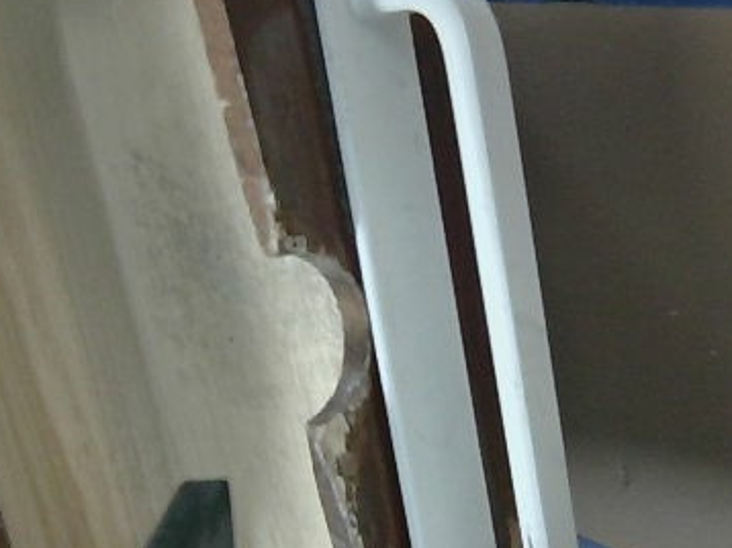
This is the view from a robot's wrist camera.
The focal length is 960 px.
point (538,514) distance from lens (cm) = 21.3
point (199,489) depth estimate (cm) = 13.7
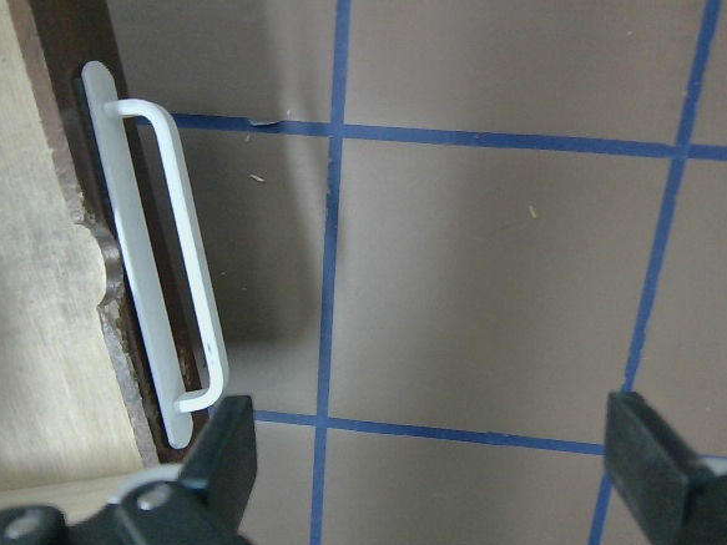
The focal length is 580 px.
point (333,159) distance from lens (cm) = 42.4
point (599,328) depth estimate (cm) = 43.3
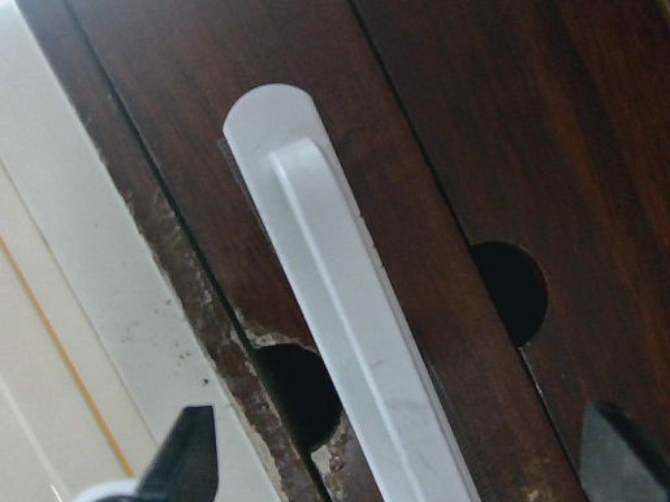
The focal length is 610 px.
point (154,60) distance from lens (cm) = 19.3
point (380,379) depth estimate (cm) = 16.7
